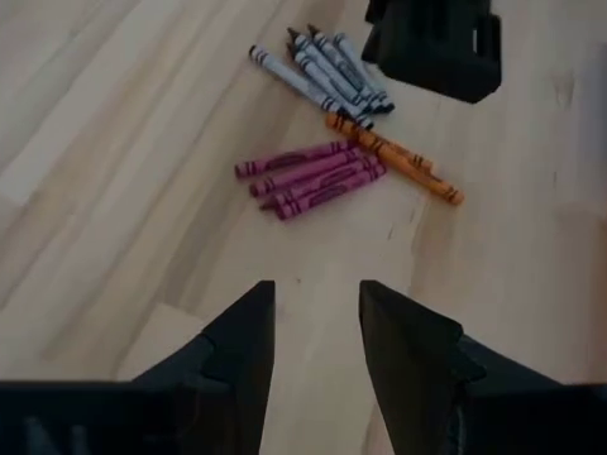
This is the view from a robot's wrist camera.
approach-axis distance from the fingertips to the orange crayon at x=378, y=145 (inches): 7.3
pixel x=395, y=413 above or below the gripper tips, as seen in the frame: below
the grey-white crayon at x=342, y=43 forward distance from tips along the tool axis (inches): 10.0
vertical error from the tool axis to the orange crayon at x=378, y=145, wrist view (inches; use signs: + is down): -0.6
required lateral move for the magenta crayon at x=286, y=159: left
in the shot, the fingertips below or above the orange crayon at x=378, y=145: below
